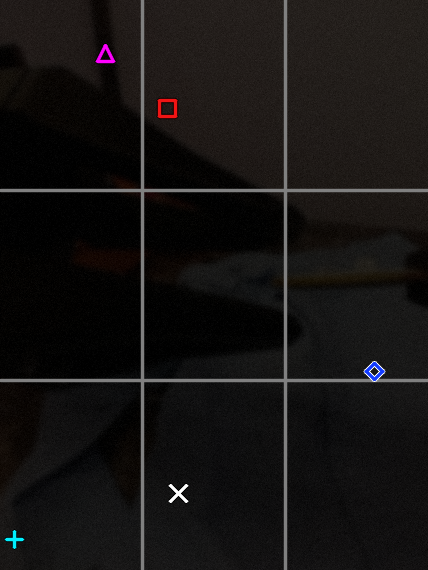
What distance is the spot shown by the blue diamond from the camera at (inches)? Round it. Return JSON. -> {"value_in": 13}
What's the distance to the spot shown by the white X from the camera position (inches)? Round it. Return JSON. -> {"value_in": 8}
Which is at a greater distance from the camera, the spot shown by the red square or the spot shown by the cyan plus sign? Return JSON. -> {"value": "spot shown by the red square"}
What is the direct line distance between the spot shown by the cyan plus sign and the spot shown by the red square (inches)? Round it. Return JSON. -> {"value_in": 32}
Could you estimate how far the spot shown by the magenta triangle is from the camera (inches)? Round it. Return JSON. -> {"value_in": 29}
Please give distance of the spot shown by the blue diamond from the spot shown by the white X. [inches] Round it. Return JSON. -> {"value_in": 9}
